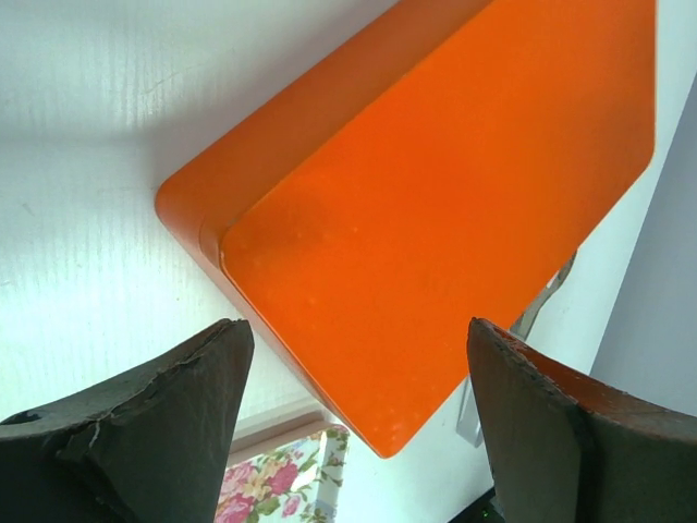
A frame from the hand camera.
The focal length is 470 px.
**Is point 81,190 less than 9.5 centimeters out from the lens?**
nope

**For this image, determine the depth of point 303,458. Tell me briefly.**
Estimated at 34.2 centimeters.

**Give me the depth of point 379,424. Tell me briefly.**
26.9 centimeters or so.

